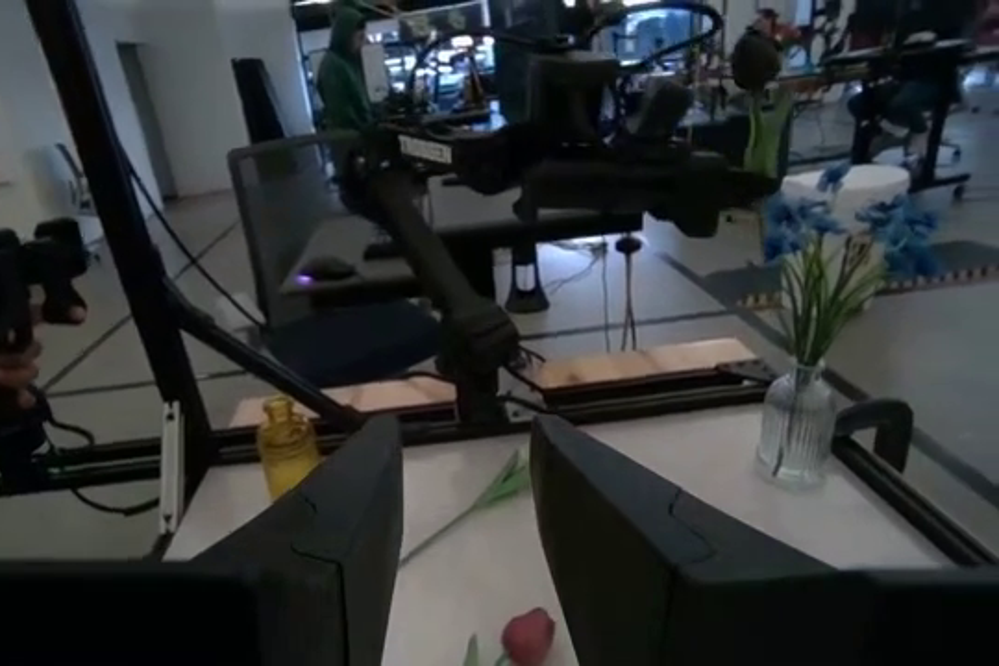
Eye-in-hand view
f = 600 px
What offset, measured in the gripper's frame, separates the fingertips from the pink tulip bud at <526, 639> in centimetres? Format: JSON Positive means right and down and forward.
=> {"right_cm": 7.5, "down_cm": 31.9, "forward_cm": 24.9}
